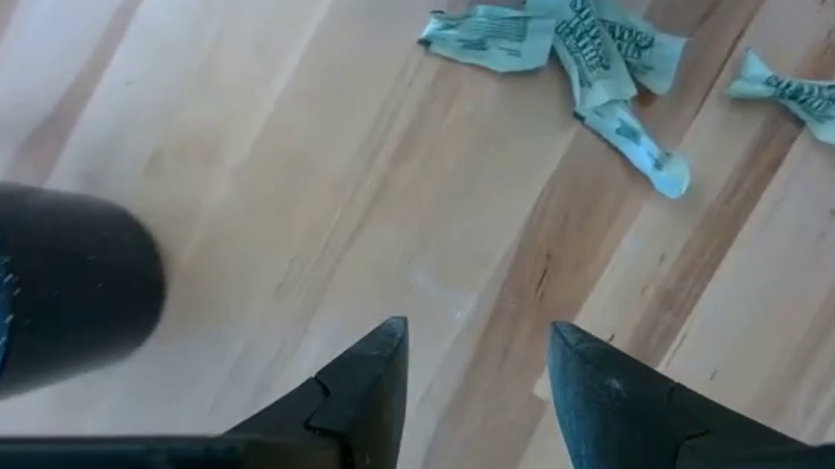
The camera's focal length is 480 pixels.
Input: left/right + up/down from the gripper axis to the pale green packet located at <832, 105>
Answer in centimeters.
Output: right by 16.1 centimeters, then up by 4.9 centimeters
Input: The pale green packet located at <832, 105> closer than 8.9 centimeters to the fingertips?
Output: no
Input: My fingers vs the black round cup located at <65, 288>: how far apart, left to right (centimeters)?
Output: left by 15.0 centimeters
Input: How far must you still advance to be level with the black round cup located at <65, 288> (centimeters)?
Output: around 6.5 centimeters
